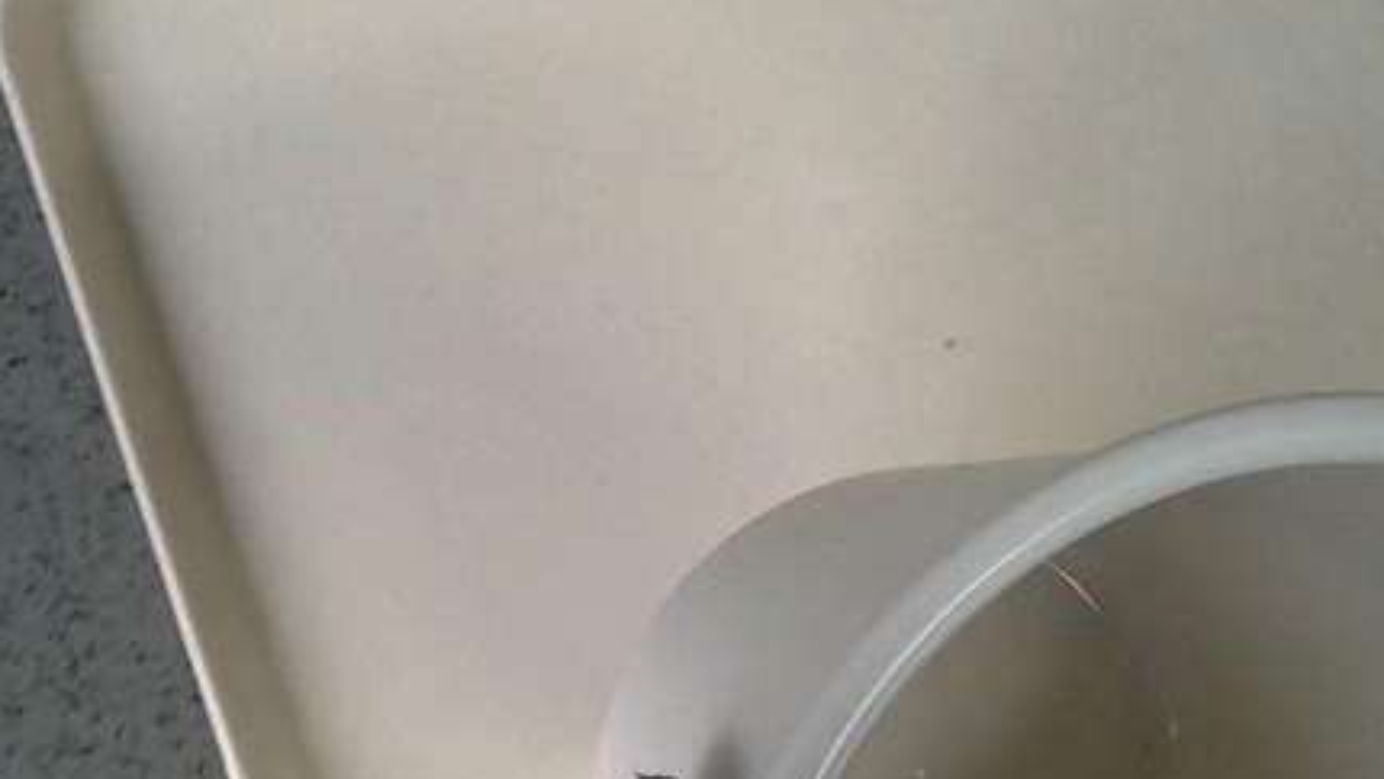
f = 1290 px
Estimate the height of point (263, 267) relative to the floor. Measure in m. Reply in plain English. Its height is 0.000m.
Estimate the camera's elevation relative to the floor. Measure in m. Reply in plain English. It's 0.248m up.
